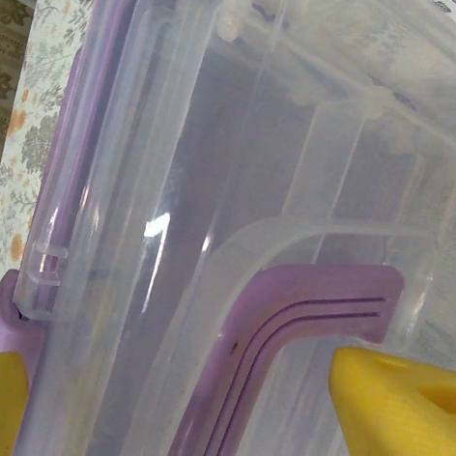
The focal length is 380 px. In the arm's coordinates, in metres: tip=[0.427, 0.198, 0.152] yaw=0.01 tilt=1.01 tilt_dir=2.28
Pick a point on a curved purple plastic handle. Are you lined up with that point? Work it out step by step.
Curved purple plastic handle: at (262, 316)
Spot straight below the gripper: (373, 344)
Gap right in the image ≈ 0.016 m, after correcting for the viewing angle (in raw pixels, the point is left of the landing spot)
Gap up in the image ≈ 0.012 m
Image right, in the arm's axes = (cos(yaw), sin(yaw)) = (cos(0.01), sin(0.01)) = (1.000, 0.010)
Image up, in the arm's axes = (-sin(yaw), cos(yaw)) = (-0.010, 1.000)
Move = gap right * image right + gap up * image up = 0.016 * (1.000, 0.010) + 0.012 * (-0.010, 1.000) = (0.016, 0.012) m
New position = tip + move = (0.427, 0.198) + (0.016, 0.012) = (0.443, 0.210) m
Distance to move = sqrt(0.016^2 + 0.012^2) = 0.02000 m
Lined up (within 0.02 m)? 0.02000 >= 0.02, so no
